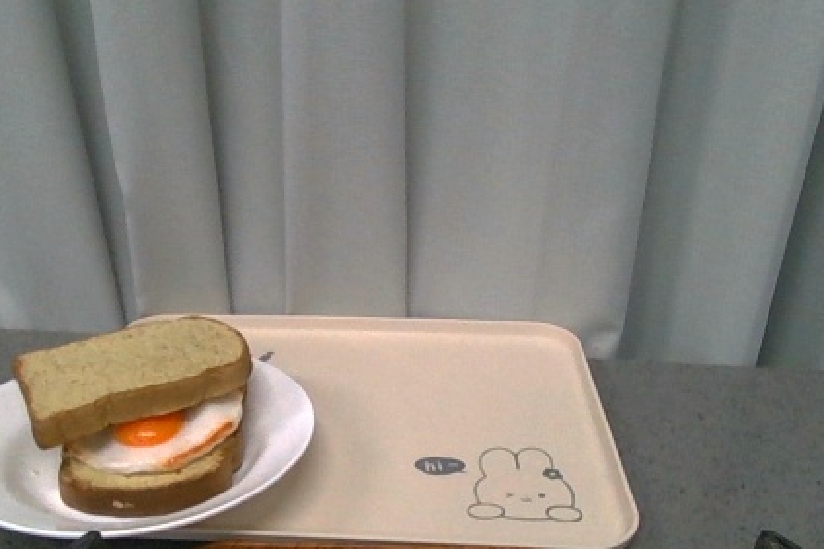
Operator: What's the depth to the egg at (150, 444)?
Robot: 18.3 inches.
